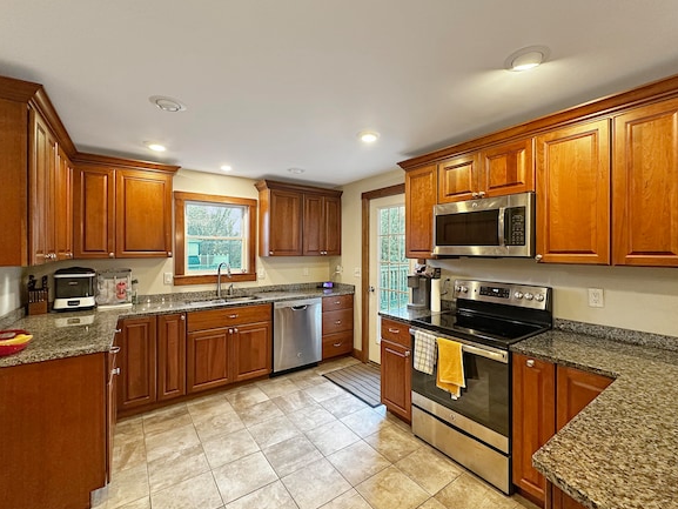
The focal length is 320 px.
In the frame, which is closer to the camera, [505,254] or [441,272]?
[505,254]

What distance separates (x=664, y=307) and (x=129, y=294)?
4.23 meters

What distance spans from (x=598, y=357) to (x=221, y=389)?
3.27 m

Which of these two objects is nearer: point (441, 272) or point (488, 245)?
point (488, 245)

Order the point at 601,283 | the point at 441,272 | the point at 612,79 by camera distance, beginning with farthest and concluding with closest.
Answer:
1. the point at 441,272
2. the point at 601,283
3. the point at 612,79

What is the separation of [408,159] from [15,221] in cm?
284

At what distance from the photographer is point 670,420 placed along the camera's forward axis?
102 cm

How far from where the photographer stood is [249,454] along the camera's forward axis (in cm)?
234

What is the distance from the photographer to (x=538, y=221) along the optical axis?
2.04 m

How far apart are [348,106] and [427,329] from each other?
5.47 feet

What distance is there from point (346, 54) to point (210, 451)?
2.74m

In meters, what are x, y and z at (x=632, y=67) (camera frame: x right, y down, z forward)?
(1.50, -0.95, 1.55)

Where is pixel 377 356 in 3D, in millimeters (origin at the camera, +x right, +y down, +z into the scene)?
(502, 1299, 4024)

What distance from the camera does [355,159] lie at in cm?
323

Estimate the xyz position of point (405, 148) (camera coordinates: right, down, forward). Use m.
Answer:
(0.62, -0.97, 2.87)

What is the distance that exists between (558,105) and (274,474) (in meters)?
3.04

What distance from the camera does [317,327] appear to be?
3.97m

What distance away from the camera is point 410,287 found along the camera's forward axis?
3018 millimetres

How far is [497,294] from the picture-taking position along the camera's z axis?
97.8 inches

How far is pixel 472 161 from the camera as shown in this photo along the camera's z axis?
2408 millimetres

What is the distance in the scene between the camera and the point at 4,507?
1693 millimetres

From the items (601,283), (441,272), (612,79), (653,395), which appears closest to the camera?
(653,395)

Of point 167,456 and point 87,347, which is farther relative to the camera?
point 167,456
